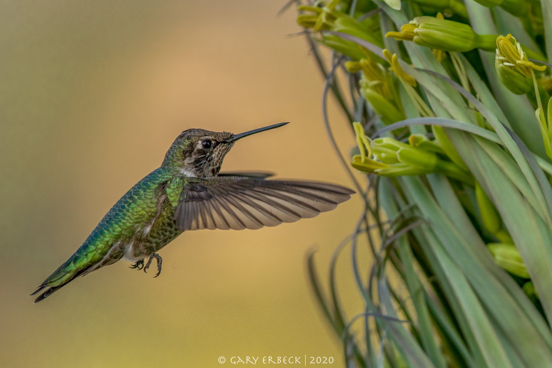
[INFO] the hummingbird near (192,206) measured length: 0.10 m
